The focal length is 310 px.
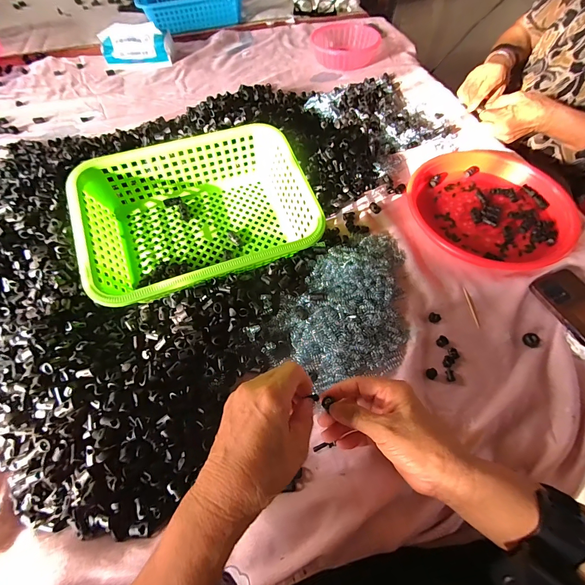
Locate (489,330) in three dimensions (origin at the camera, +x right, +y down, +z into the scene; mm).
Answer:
(266, 52, 415)

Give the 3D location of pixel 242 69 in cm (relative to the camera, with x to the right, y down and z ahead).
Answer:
(-12.7, -56.6, 78.3)

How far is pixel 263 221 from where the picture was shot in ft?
1.60

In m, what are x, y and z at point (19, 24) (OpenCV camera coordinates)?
(-0.800, -0.785, 0.903)

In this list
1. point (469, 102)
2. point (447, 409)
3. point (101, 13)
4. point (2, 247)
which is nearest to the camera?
point (447, 409)

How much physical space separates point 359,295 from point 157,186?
0.35 m

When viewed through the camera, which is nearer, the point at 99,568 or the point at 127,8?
the point at 99,568

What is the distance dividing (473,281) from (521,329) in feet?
0.29

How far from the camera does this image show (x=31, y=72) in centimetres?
77.9

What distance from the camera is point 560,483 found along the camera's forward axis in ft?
1.06

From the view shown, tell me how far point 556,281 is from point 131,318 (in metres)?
0.59

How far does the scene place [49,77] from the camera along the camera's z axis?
76.9 centimetres

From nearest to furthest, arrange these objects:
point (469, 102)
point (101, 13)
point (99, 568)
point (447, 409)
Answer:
point (99, 568), point (447, 409), point (469, 102), point (101, 13)

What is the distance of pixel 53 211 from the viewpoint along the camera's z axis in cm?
43.4

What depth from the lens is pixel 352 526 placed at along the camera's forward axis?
0.935ft

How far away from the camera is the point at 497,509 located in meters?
0.24

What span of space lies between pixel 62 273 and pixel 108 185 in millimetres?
138

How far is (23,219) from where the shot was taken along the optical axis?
0.42 meters

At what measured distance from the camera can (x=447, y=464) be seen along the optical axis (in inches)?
9.89

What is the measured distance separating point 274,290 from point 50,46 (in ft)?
3.44

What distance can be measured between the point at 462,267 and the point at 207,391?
0.40 m

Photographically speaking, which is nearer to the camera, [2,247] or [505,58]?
[2,247]

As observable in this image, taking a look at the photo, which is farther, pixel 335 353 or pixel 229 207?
pixel 229 207
